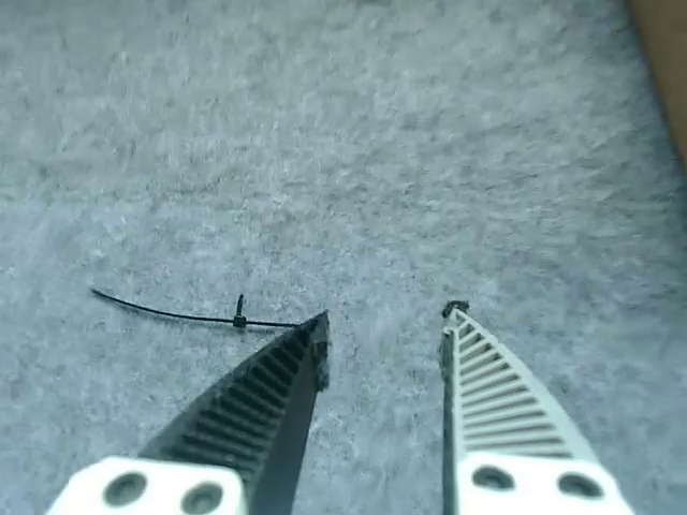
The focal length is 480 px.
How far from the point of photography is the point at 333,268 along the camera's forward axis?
201 mm

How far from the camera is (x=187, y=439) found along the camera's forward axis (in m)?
0.087

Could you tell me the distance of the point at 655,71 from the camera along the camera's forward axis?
19.3 cm

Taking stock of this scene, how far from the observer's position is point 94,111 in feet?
0.809

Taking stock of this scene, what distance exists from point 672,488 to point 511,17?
0.637 feet

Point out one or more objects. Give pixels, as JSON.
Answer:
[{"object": "black zip tie", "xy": [239, 321]}]

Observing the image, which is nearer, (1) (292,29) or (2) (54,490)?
(2) (54,490)

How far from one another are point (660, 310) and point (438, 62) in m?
0.134

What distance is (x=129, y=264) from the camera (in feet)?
0.725

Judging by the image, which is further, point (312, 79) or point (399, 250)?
point (312, 79)

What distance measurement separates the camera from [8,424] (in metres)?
0.213

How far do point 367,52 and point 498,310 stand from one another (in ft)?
0.429

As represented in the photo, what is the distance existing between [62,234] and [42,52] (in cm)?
11.0

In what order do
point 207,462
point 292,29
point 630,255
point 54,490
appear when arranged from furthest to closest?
point 292,29
point 54,490
point 630,255
point 207,462

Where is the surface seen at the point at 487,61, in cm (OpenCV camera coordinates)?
(6.3, -8.5, 21.2)

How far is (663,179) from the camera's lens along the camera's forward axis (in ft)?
0.608

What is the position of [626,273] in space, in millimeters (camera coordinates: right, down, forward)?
(104, 6, 180)

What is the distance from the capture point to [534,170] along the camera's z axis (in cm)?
19.6
